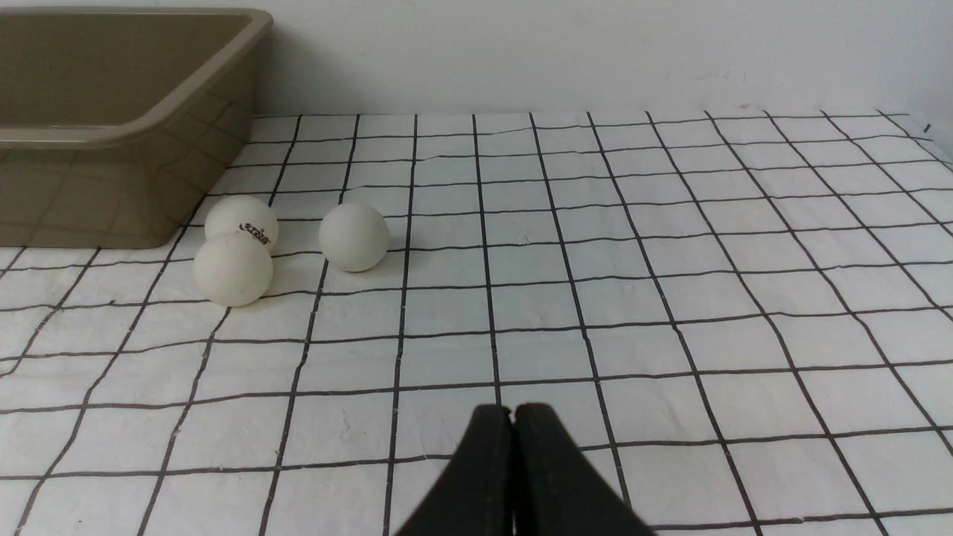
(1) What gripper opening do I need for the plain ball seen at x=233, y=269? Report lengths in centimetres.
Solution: 3.9 centimetres.
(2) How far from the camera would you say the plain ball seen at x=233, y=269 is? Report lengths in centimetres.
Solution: 35.2 centimetres.
